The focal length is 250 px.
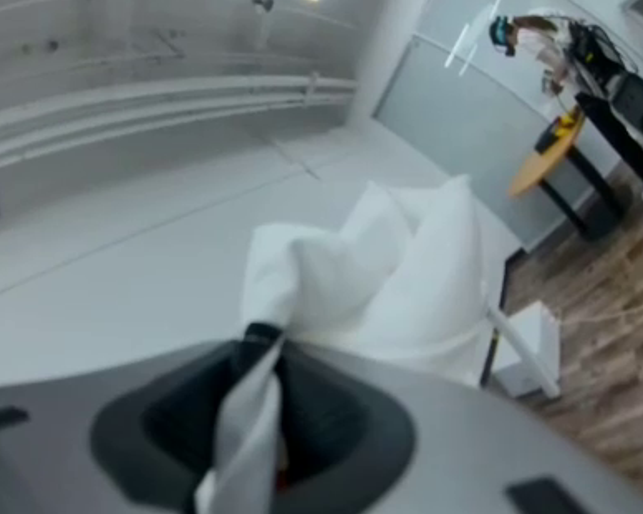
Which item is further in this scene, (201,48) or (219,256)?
(201,48)

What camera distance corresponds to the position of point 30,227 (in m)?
0.827

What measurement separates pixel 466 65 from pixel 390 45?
0.876 m

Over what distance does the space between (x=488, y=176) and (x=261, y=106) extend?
2.435 metres

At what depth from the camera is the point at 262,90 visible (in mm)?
1817

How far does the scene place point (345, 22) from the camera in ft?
7.282

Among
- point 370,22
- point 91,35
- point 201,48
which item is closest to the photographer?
point 91,35

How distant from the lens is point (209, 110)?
4.956ft

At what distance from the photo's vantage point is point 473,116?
2.260m

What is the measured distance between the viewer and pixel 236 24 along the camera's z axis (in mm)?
1873

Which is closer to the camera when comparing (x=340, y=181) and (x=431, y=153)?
(x=340, y=181)

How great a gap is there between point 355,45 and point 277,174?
208.6 cm

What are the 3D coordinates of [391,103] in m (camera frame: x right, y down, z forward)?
(0.908, -1.750, 2.653)

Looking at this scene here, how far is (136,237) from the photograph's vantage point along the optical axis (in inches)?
45.01

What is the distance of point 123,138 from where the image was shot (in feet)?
4.890

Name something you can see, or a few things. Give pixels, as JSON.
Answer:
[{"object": "white clothing", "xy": [241, 463]}]

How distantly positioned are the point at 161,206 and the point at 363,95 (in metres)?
2.718

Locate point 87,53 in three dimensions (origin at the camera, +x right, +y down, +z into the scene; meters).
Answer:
(-1.877, -1.685, 1.052)
